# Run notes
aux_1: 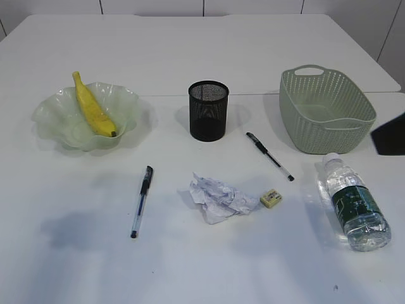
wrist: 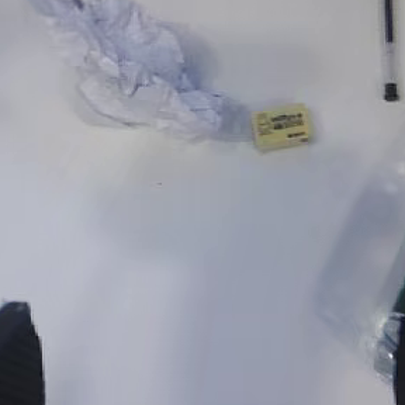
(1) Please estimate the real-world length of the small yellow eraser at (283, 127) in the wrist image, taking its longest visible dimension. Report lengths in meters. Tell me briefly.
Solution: Looks like 0.034 meters.
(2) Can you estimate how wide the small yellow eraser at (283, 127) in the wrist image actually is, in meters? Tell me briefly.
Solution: Probably around 0.024 meters.
